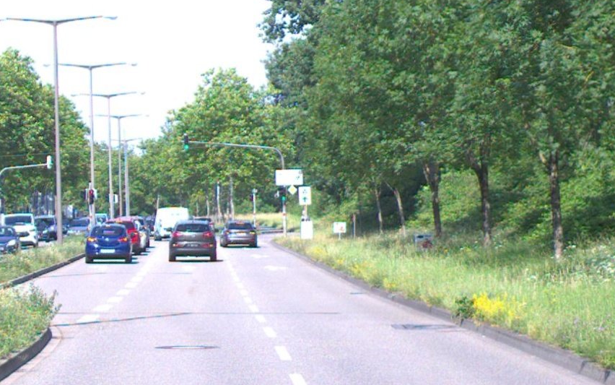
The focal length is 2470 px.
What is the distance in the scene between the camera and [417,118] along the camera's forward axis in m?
72.9

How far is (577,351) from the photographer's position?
2856 cm

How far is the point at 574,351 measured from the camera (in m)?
28.7

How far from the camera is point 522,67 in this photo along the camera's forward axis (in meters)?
45.3

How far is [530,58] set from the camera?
42.6m
